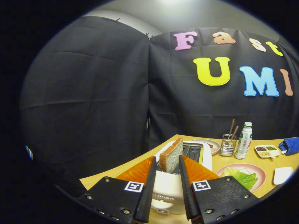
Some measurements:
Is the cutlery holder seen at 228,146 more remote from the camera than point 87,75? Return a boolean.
False

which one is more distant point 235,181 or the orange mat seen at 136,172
The orange mat seen at 136,172

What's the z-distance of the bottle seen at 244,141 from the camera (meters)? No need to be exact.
0.28 meters

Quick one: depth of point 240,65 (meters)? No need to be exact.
0.50 meters

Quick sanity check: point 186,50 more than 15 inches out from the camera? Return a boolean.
True

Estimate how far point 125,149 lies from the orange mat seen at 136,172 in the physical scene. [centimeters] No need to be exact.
79 centimeters

